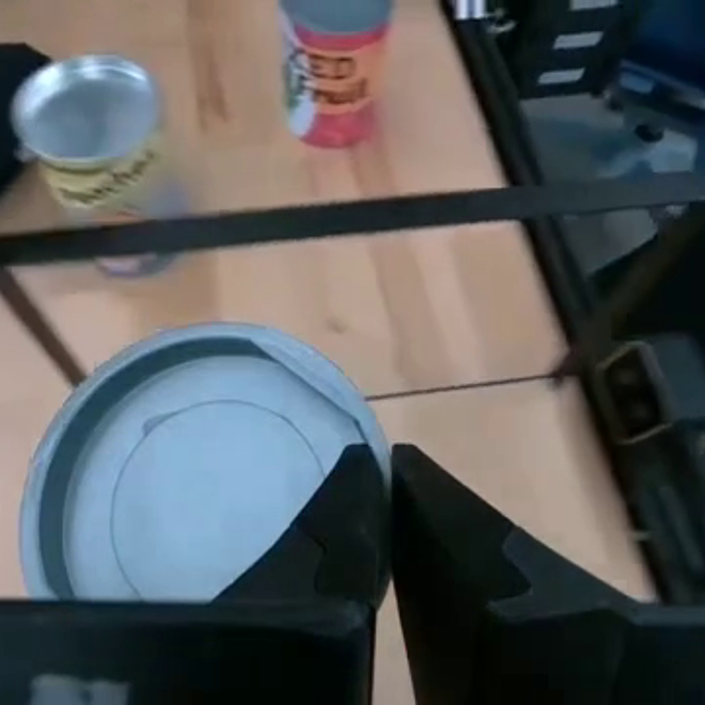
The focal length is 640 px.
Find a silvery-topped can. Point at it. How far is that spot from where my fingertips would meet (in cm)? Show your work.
Where the fingertips would meet: pixel (377, 470), depth ≈ 11.0 cm
Silvery-topped can: pixel (85, 116), depth ≈ 29.6 cm
Ahead = object depth − fingertip depth = 29.6 − 11.0 = 18.6 cm
Right of the fingertips ≈ -12.0 cm
Down from the fingertips ≈ -13.3 cm
Distance = √(ahead² + right² + down²) = √(18.6² + (-12.0)² + (-13.3)²) = 25.8 cm
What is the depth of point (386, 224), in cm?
16.8
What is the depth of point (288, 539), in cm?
7.0
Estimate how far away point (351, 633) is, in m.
0.035
